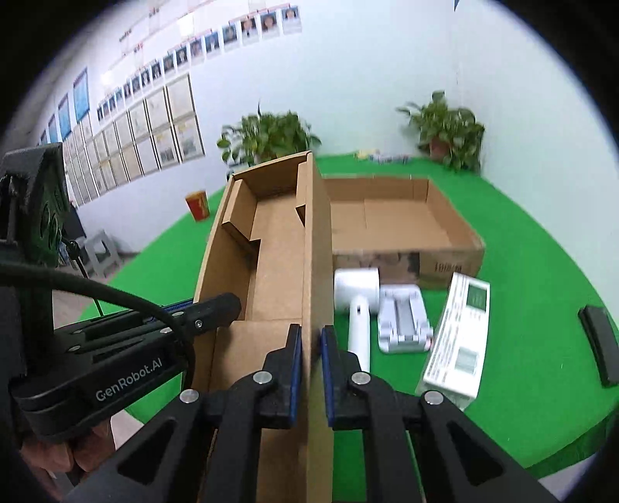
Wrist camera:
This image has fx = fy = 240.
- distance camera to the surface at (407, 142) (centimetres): 106
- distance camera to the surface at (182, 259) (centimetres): 47
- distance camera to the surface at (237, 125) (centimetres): 112
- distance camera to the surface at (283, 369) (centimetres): 9
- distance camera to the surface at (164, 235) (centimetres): 61
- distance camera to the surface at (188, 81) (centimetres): 94
